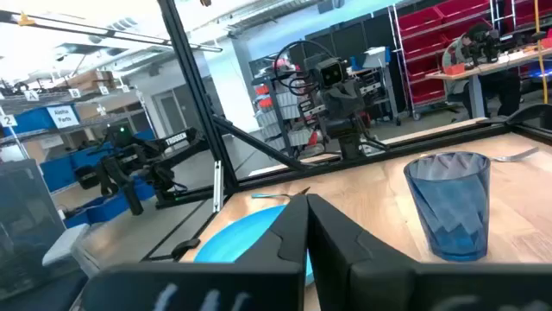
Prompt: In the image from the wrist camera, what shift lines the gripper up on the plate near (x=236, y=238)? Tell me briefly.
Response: I'd say 8.5 cm to the left and 26.3 cm down.

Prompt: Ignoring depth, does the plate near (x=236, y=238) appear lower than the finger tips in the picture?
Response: Yes.

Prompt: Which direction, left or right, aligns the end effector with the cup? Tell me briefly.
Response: From what I can see, right.

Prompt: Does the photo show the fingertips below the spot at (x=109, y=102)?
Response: Yes.

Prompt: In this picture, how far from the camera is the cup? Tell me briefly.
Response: I'd say 29.9 cm.

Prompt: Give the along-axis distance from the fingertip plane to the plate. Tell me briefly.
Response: 33.0 cm in the pointing direction.

